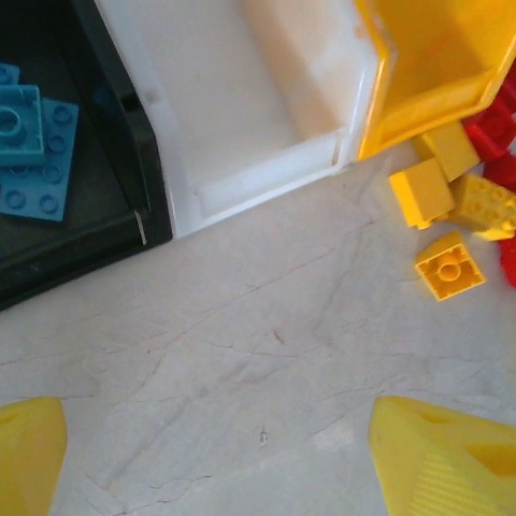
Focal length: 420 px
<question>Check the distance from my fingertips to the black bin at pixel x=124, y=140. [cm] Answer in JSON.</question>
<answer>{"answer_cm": 14.0}</answer>
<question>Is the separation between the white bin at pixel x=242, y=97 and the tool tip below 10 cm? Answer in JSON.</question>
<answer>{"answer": false}</answer>
